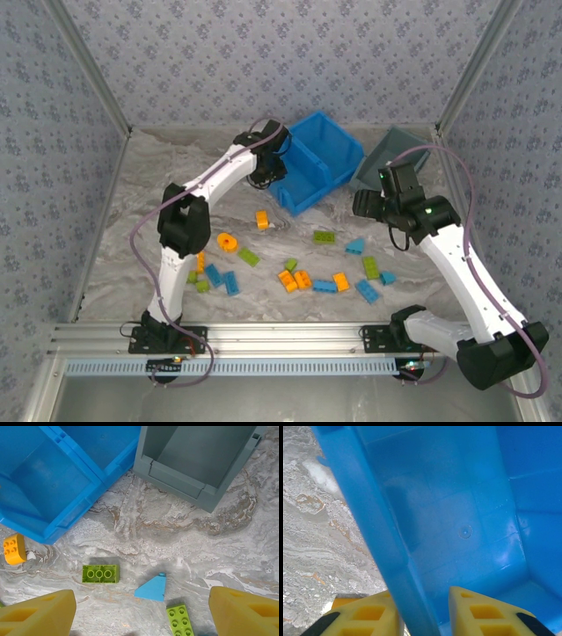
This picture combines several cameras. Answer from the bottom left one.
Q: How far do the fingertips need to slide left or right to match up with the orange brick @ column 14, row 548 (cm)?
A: Left 25.3 cm.
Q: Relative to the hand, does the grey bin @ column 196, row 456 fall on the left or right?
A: Right.
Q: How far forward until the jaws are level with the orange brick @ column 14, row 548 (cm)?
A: 22.2 cm.
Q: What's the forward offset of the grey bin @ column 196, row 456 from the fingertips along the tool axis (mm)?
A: 291 mm.
